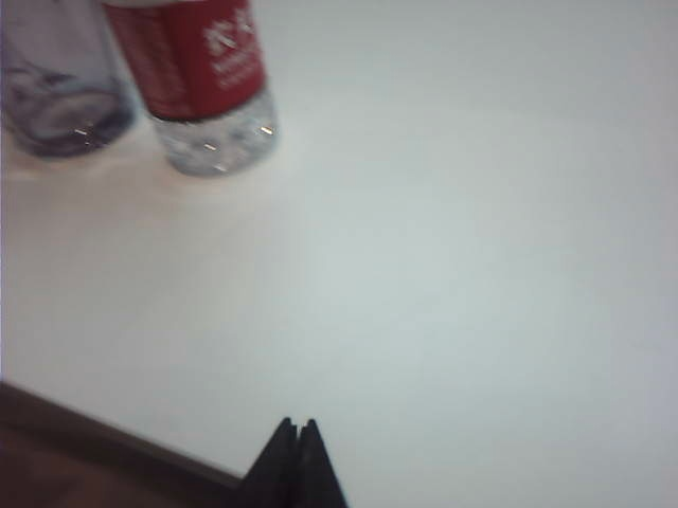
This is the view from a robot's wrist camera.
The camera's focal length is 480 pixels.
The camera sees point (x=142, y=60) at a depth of 20.4 centimetres.
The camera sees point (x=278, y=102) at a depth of 29.5 centimetres.
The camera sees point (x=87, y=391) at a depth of 17.8 centimetres.
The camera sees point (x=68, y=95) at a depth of 25.4 centimetres.
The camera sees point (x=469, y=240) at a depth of 20.9 centimetres.
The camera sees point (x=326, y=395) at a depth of 16.9 centimetres.
